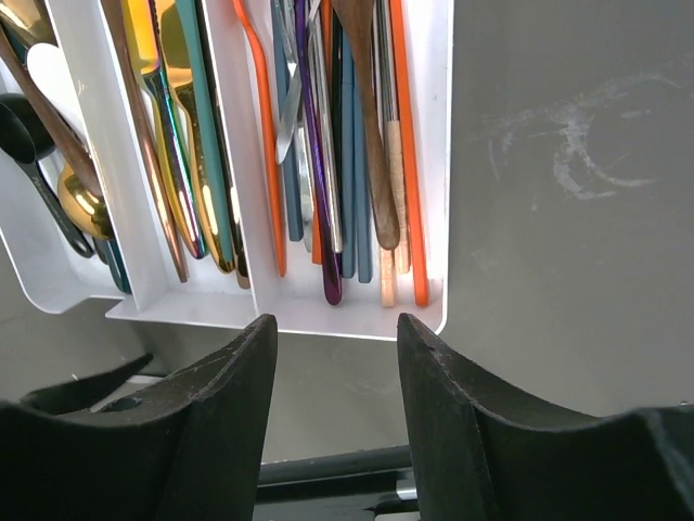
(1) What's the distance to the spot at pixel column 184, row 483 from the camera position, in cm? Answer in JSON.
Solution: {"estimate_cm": 6.2}
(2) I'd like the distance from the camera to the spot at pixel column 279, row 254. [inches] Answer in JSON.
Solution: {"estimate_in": 9.7}
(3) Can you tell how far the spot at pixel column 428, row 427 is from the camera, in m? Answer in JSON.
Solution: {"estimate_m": 0.097}
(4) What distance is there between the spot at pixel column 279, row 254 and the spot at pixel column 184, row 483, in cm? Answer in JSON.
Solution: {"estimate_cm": 19.0}
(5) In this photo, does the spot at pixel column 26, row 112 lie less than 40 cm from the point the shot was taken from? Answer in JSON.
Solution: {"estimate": true}
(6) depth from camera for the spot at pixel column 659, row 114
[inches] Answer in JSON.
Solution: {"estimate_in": 7.2}
